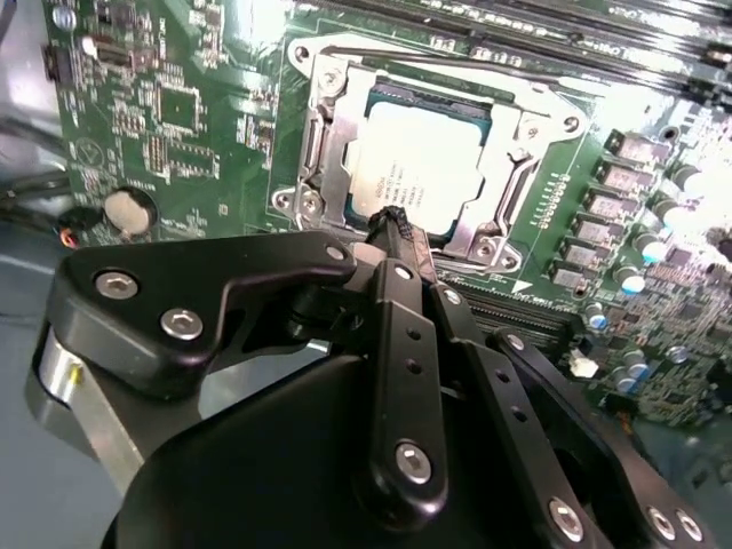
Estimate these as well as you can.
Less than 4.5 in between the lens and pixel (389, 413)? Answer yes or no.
yes
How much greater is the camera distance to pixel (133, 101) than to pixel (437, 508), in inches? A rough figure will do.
5 in
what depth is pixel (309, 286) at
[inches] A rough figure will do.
4 in
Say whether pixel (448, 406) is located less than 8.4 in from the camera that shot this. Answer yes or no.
yes
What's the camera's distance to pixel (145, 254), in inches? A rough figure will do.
3 in
